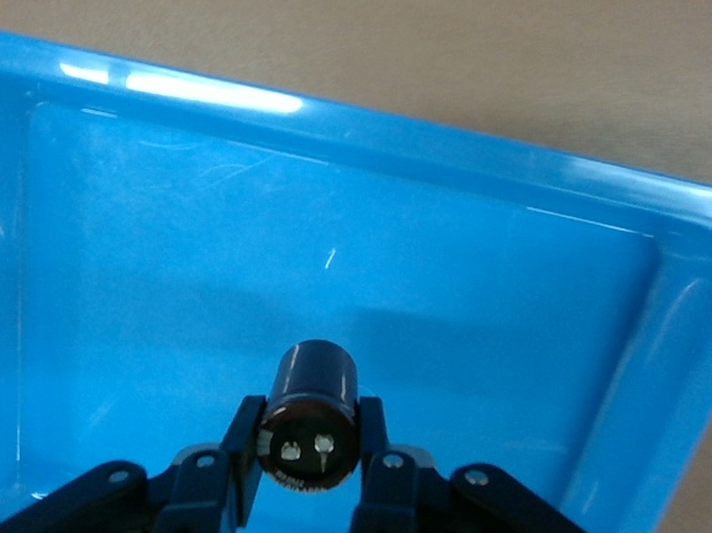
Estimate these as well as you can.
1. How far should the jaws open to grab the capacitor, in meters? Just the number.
0.027
